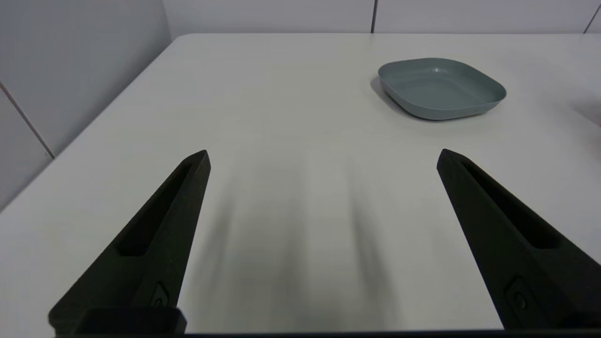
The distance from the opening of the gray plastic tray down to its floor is 18 millimetres.
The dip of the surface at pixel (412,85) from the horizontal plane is 3 degrees.
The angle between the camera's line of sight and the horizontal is 41 degrees.
